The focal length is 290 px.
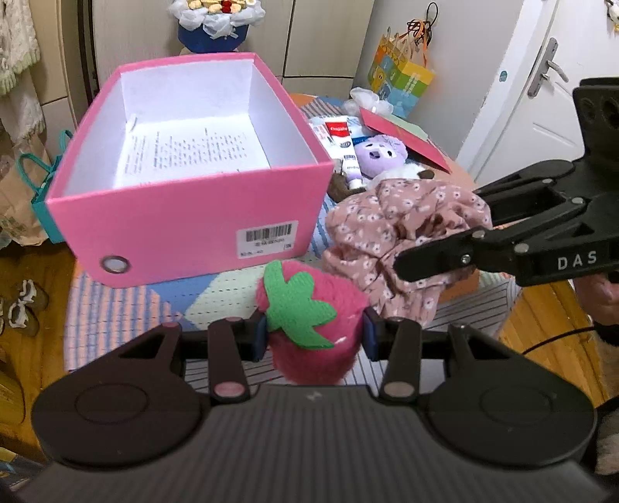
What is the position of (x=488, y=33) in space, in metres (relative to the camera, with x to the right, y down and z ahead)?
(0.492, -0.573, 0.537)

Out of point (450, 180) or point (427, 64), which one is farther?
point (427, 64)

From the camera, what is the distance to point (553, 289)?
1.249m

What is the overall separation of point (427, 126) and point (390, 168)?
2.083 feet

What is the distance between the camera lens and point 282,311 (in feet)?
0.407

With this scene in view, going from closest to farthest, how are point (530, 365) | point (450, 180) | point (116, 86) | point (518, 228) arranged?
1. point (530, 365)
2. point (518, 228)
3. point (116, 86)
4. point (450, 180)

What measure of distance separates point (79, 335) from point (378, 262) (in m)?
0.249

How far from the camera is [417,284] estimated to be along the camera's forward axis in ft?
0.491

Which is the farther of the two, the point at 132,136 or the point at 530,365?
the point at 132,136

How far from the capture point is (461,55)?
0.655 meters

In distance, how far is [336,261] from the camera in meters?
0.169

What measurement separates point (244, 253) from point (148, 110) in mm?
303

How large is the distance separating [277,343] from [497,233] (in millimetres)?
116

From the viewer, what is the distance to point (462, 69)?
2.196ft

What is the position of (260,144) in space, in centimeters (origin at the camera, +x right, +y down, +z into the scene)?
(-7.3, -13.2, 38.7)

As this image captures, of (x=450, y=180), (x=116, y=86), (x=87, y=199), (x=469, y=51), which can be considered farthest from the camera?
(x=469, y=51)

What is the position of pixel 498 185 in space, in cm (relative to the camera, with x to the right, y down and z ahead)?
(13.0, -3.7, 17.0)

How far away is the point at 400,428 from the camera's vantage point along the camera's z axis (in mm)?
47

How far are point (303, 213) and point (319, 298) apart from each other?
0.361ft

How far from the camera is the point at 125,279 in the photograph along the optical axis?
20.9cm

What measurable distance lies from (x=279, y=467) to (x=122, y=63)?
1108 millimetres

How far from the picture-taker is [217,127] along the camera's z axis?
15.67 inches

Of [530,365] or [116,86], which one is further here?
[116,86]
